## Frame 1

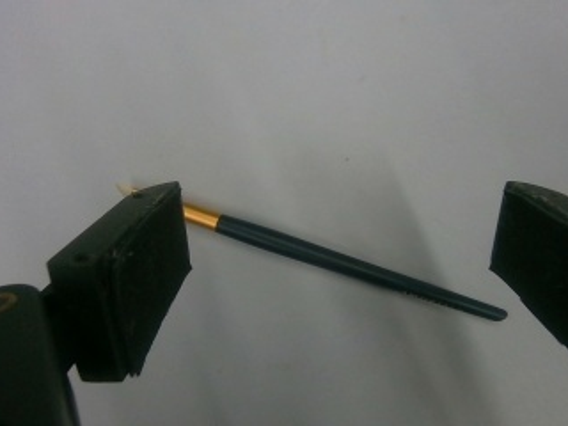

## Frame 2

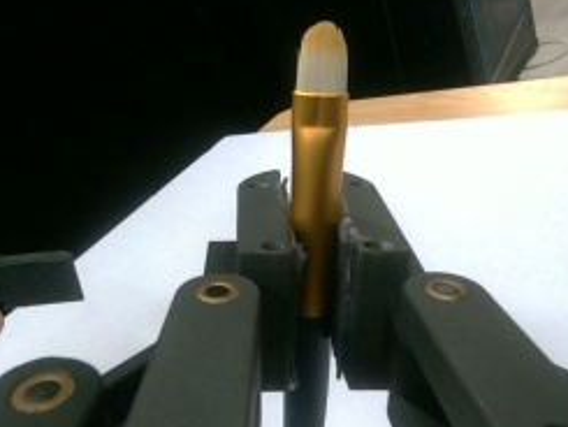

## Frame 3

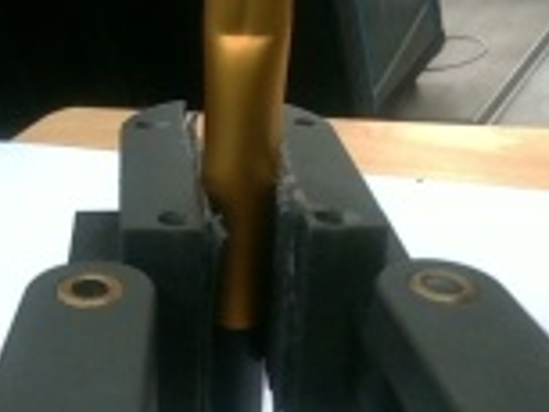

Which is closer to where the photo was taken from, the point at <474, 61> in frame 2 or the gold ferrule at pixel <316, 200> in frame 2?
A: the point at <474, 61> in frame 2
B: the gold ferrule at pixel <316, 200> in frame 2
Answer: B
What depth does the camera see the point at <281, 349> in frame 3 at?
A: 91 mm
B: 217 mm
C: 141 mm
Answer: A
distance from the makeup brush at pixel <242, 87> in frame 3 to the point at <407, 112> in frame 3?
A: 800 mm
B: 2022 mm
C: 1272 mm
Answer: B
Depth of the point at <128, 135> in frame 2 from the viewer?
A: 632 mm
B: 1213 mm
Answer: B
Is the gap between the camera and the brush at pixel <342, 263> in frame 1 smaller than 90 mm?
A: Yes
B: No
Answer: B
